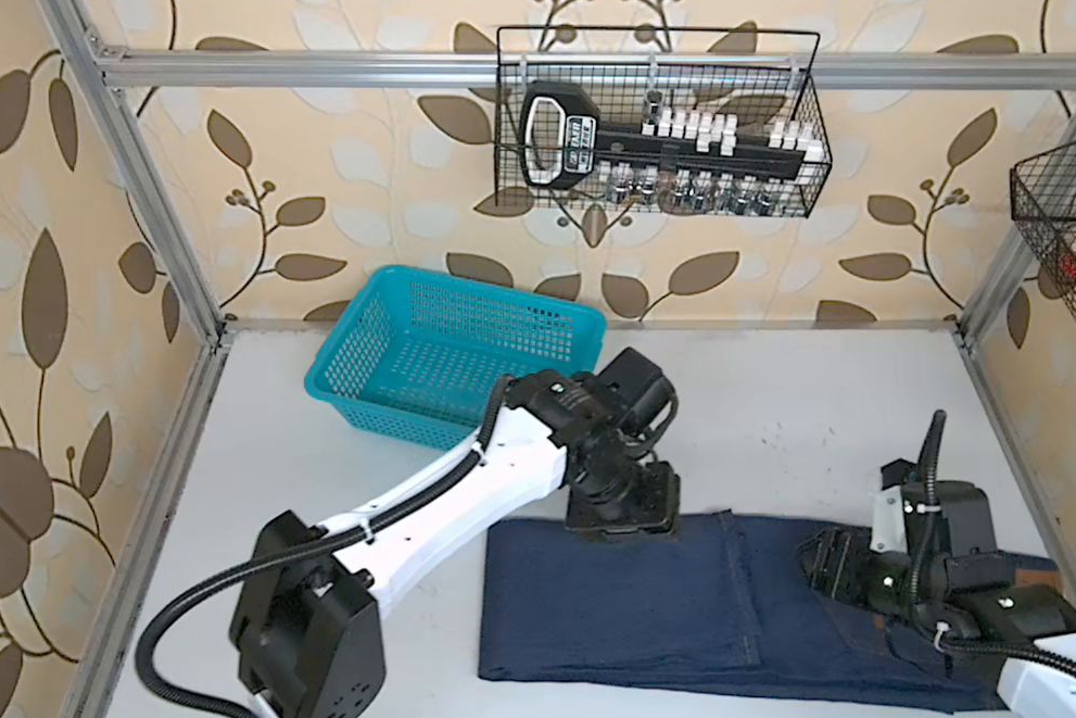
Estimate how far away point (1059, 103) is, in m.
0.986
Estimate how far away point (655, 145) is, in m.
0.848
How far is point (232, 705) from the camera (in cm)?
52.1
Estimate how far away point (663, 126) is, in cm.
83.7
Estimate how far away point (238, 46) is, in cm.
92.5
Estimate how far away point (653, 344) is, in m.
1.272
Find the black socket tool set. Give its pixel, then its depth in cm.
(660, 156), 86.0 cm
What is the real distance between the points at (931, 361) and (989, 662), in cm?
73.8
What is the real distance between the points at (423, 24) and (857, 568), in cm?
74.7
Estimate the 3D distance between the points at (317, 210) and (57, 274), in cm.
33.4
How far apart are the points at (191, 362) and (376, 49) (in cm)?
58.6
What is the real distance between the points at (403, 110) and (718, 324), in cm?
56.7
